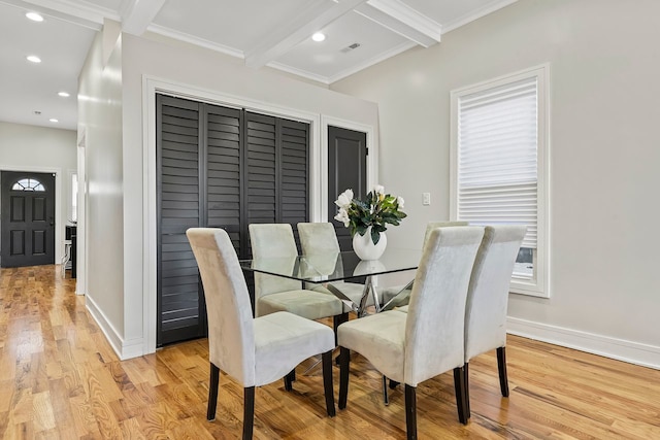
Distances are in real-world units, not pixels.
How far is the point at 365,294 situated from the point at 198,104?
205 cm

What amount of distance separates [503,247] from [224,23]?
3445 millimetres

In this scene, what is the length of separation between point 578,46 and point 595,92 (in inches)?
15.7

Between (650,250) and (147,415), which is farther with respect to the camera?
(650,250)

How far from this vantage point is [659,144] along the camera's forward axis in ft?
8.32

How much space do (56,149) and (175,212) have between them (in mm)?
6707

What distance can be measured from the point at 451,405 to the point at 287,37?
11.7ft

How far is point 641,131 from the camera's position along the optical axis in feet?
8.56

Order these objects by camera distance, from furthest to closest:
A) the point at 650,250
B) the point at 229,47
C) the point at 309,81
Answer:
the point at 309,81 → the point at 229,47 → the point at 650,250

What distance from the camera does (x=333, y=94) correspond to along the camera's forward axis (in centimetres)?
407

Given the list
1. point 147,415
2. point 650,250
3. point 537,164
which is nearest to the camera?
point 147,415

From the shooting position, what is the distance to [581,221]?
2.89m

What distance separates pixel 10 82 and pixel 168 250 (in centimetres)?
454

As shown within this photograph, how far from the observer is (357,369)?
8.35 feet

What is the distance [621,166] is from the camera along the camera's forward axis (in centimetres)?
269

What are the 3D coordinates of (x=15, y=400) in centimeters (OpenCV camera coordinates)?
(-176, 101, 210)

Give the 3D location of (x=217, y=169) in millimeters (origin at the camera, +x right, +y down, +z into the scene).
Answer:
(-967, -433, 3201)

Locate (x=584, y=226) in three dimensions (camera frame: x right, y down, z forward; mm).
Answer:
(1959, 48, 2879)

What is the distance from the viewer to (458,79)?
12.1ft

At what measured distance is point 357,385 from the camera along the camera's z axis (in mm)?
2279

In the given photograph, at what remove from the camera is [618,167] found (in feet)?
8.88

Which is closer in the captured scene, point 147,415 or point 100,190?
point 147,415

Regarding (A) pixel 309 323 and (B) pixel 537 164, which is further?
(B) pixel 537 164
